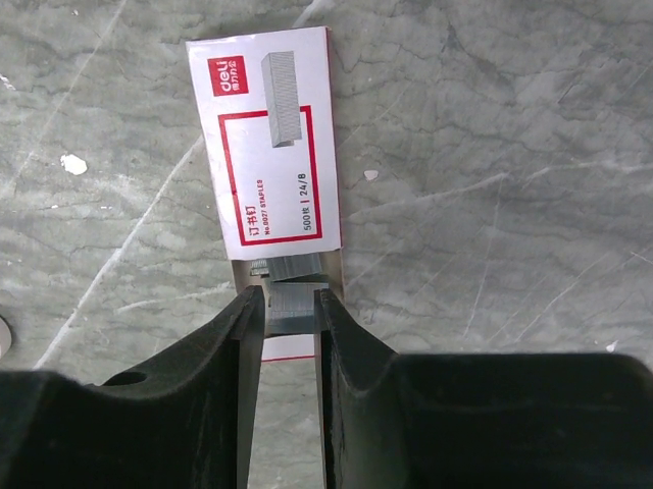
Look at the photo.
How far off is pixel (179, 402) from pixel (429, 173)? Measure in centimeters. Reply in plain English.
Around 11.9cm, point to point.
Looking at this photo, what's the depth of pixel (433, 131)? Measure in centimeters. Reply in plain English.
It's about 14.6cm away.
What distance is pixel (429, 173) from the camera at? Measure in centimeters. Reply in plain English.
Depth: 15.2cm.
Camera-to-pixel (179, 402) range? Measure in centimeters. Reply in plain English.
I'd estimate 5.5cm.
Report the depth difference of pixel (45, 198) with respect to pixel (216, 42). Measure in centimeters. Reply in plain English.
Pixel (45, 198) sits 2.8cm further back.
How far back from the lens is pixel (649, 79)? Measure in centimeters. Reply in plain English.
It's roughly 14.4cm from the lens.
